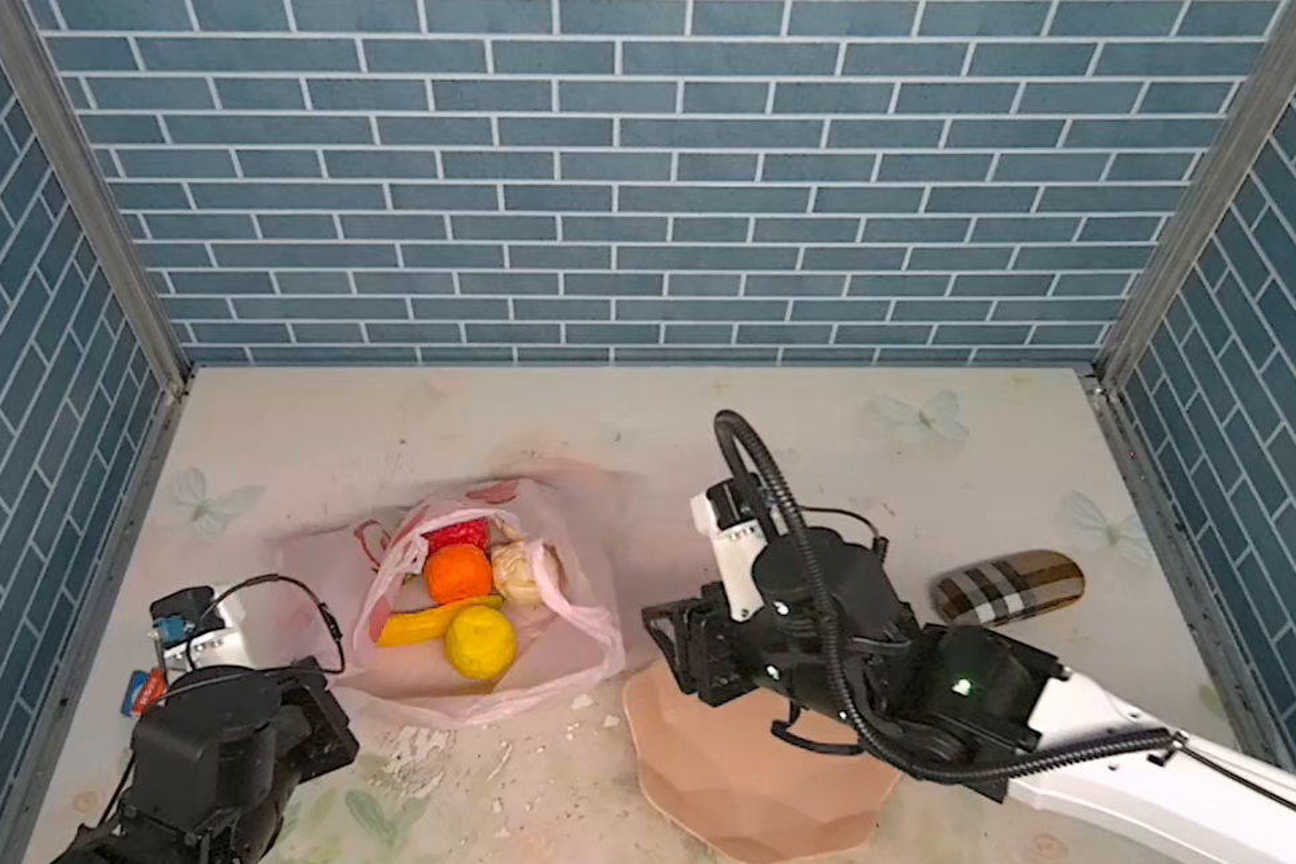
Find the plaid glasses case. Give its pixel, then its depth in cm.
(1005, 587), 99.2 cm
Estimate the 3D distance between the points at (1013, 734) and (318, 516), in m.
0.783
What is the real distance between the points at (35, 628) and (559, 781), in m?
0.545
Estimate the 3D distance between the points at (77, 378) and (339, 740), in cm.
64.5
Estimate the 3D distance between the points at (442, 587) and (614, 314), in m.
0.419
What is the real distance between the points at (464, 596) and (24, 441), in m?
0.449
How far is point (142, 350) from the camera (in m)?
1.209
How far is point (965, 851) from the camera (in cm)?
86.5
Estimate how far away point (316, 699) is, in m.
0.614
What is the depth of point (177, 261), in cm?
114.7
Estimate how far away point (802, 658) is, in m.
0.572
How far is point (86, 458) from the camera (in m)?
1.080
